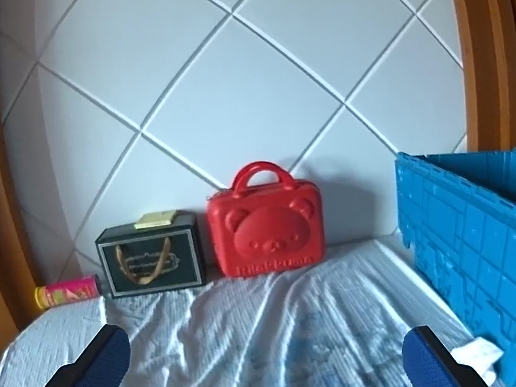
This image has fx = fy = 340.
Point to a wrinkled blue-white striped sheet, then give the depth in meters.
(x=252, y=383), 0.55 m

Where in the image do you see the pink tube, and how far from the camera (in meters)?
(x=66, y=292), 0.84 m

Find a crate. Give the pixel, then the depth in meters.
(x=513, y=261), 0.36 m

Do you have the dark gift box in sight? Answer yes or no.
yes

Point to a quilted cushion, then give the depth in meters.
No quilted cushion in view, so I can't say.

